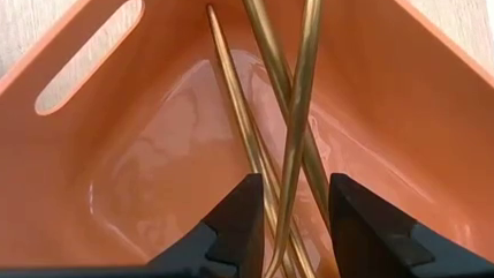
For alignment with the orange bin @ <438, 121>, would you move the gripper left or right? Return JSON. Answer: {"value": "right"}
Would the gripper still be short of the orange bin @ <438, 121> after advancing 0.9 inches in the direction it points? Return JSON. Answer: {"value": true}
